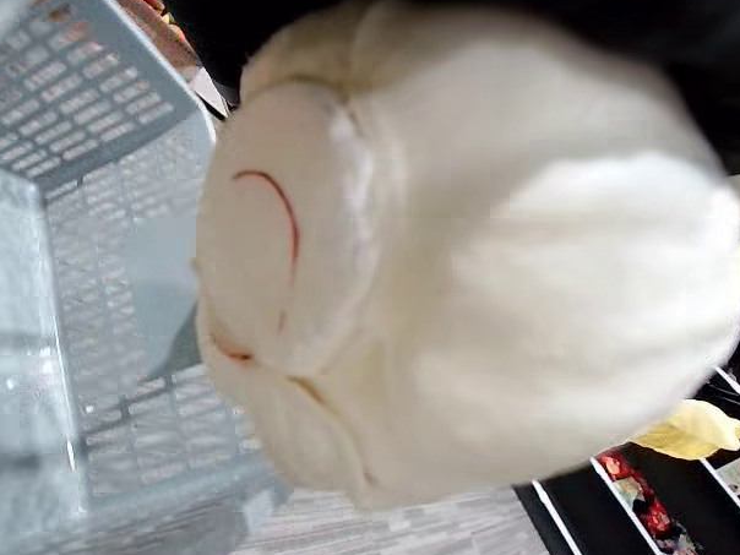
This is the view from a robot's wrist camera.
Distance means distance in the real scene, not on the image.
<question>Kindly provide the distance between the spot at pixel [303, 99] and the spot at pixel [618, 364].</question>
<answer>The distance from the spot at pixel [303, 99] to the spot at pixel [618, 364] is 7.8 centimeters.</answer>
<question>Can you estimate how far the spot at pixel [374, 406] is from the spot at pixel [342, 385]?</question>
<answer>Going straight from the spot at pixel [342, 385] to the spot at pixel [374, 406] covers 0.8 centimeters.</answer>
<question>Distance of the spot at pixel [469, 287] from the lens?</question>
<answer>From where the picture was taken, the spot at pixel [469, 287] is about 5.9 centimeters away.</answer>
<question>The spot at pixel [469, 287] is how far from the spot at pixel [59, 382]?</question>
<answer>The real-world distance between the spot at pixel [59, 382] and the spot at pixel [469, 287] is approximately 34.8 centimeters.</answer>
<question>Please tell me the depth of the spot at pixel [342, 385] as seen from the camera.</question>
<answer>The spot at pixel [342, 385] sits 7.5 centimeters from the camera.</answer>
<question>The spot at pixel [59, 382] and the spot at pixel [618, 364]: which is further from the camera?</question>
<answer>Measured from the camera, the farther of the spot at pixel [59, 382] and the spot at pixel [618, 364] is the spot at pixel [59, 382].</answer>
